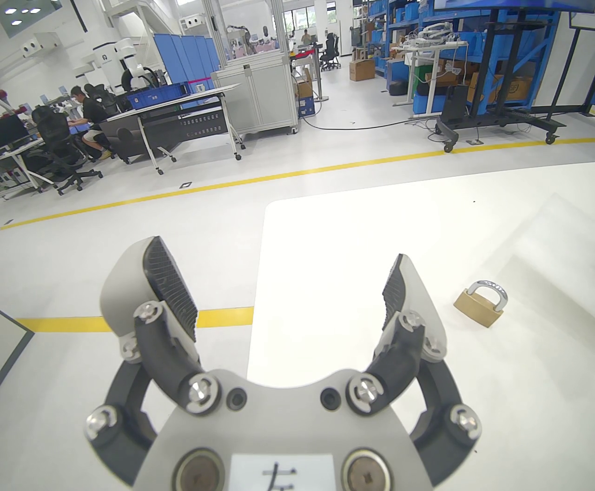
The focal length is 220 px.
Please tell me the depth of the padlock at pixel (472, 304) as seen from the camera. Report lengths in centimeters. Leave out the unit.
26
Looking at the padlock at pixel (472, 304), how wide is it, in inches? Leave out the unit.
2
